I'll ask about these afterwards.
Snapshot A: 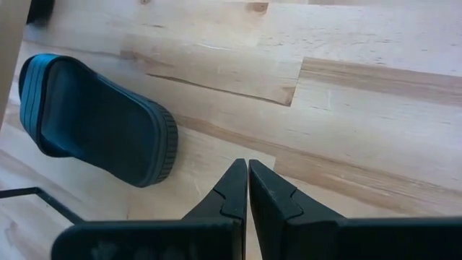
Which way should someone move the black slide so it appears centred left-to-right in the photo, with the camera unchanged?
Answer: right
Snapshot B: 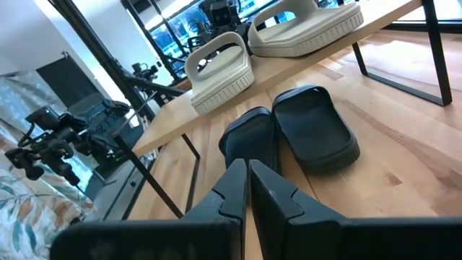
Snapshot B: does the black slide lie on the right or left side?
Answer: right
